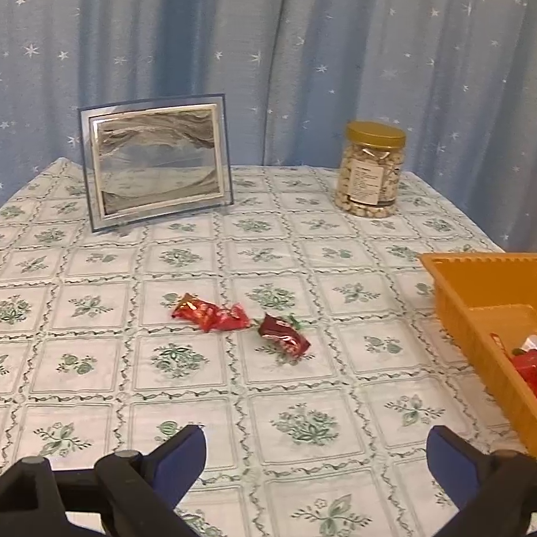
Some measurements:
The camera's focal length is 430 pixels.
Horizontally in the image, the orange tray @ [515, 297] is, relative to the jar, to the right.
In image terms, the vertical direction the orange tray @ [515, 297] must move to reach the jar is up.
